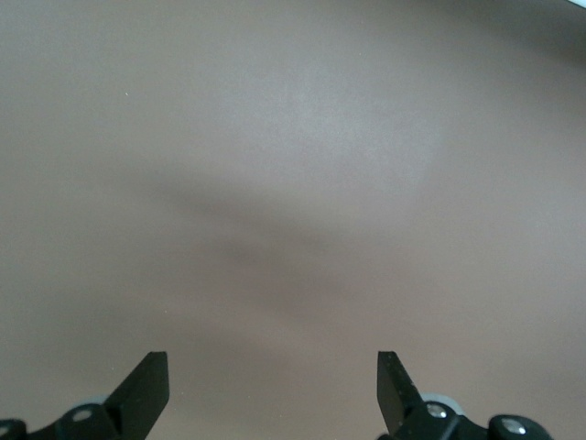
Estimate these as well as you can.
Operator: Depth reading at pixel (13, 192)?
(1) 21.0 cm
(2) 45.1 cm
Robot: (2) 45.1 cm
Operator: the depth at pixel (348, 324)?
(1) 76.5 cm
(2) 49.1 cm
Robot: (2) 49.1 cm
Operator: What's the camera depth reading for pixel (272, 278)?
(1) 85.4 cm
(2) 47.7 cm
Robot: (2) 47.7 cm
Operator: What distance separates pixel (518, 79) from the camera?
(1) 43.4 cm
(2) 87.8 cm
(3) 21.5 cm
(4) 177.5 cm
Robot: (1) 43.4 cm
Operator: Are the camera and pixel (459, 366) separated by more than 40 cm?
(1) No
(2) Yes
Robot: (2) Yes
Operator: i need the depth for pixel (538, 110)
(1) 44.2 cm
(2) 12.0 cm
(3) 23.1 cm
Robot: (1) 44.2 cm
